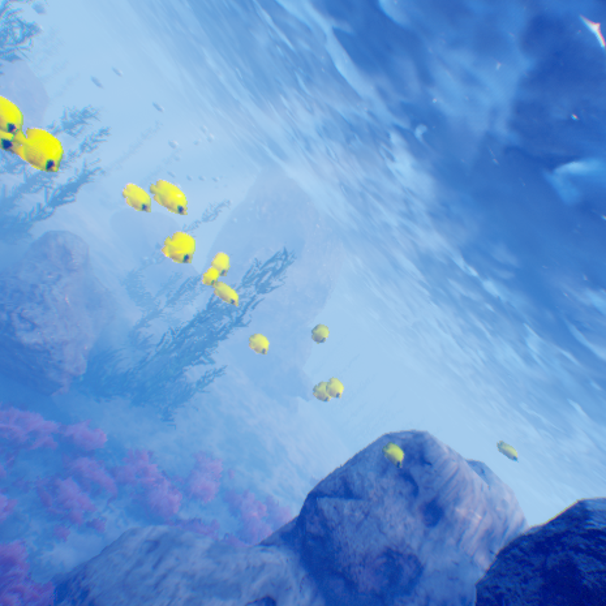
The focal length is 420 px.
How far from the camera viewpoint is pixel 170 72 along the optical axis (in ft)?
136

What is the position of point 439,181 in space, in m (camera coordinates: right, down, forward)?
(4.80, -4.20, 14.01)

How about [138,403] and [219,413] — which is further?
[219,413]

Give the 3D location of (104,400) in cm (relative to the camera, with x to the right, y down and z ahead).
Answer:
(-730, 367, 1657)

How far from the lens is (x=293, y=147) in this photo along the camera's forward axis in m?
25.8

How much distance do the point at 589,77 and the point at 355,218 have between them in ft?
64.1

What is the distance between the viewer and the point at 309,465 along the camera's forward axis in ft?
85.6

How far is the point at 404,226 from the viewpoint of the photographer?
20032 mm

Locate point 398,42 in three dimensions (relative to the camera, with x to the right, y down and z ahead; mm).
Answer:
(2504, -6734, 10541)

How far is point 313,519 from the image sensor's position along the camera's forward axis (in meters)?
8.57

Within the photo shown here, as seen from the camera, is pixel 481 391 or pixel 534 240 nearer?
pixel 534 240

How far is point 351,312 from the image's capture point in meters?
74.5

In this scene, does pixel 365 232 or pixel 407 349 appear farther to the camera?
pixel 407 349

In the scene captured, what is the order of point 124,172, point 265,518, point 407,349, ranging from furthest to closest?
point 124,172 → point 407,349 → point 265,518

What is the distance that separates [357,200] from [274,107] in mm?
6746

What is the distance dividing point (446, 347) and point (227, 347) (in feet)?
57.4

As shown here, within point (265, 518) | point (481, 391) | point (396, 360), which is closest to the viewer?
point (265, 518)

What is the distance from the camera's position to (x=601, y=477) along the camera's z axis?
956 inches

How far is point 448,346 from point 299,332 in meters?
12.5

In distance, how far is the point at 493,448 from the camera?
56.9 meters

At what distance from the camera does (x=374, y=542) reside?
320 inches

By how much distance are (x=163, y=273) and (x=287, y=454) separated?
49.4 ft

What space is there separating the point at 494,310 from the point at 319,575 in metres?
14.4
